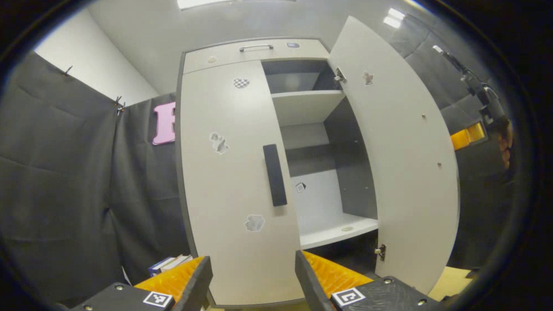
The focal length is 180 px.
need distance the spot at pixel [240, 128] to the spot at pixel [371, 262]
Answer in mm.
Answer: 648 millimeters
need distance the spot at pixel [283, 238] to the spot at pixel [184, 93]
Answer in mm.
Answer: 576 millimeters
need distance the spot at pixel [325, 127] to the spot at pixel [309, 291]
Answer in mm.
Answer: 719 millimeters
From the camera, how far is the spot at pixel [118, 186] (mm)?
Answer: 863 millimeters
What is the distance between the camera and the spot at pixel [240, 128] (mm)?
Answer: 469 millimeters
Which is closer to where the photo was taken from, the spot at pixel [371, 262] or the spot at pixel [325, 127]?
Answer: the spot at pixel [371, 262]
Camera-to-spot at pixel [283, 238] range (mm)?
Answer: 402 millimeters
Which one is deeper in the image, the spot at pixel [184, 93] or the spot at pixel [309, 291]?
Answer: the spot at pixel [184, 93]
